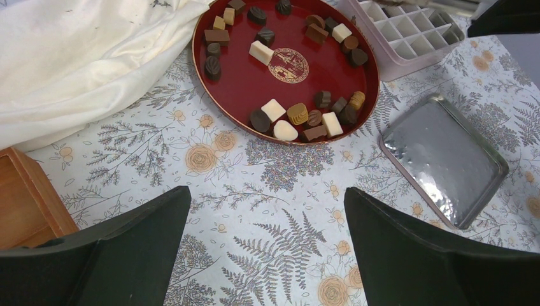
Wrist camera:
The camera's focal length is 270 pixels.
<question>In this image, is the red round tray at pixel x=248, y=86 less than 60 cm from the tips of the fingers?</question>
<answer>Yes.</answer>
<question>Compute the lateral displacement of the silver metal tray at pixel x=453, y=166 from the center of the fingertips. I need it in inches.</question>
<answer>11.9 in right.</answer>
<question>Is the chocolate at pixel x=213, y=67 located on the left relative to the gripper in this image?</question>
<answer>Yes.</answer>
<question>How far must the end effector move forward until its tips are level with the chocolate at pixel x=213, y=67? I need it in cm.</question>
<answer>26.8 cm.</answer>
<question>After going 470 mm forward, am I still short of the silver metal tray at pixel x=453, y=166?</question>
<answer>No.</answer>
